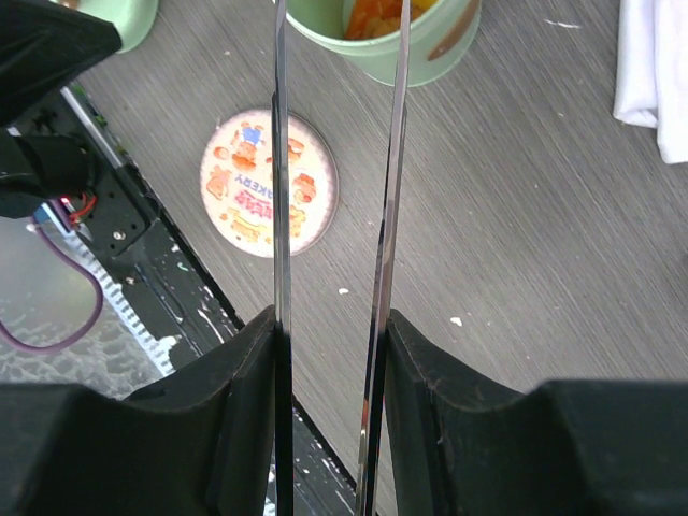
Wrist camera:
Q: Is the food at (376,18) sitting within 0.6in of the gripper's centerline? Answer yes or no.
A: No.
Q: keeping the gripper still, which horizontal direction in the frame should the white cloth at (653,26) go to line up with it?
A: left
